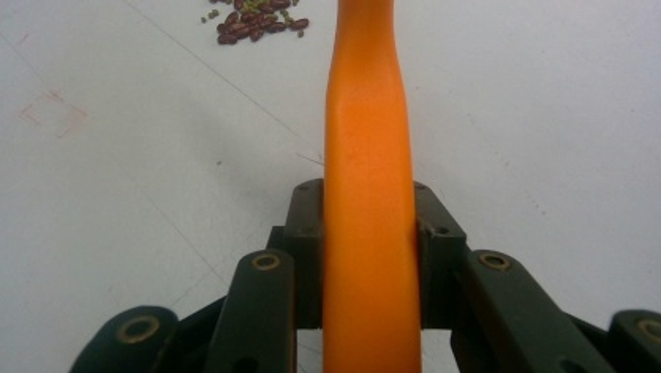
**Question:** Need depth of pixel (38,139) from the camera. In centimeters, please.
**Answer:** Measured from the camera, pixel (38,139) is 22.9 centimetres away.

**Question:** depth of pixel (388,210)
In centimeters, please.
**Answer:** The depth at pixel (388,210) is 8.4 centimetres.

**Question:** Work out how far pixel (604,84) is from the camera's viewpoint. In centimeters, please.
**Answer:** The estimated depth of pixel (604,84) from the camera is 23.6 centimetres.

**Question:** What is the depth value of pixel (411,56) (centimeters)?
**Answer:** Pixel (411,56) appears at a camera distance of 25.3 centimetres.

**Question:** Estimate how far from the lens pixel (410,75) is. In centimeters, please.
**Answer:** Pixel (410,75) is at a depth of 24.4 centimetres.

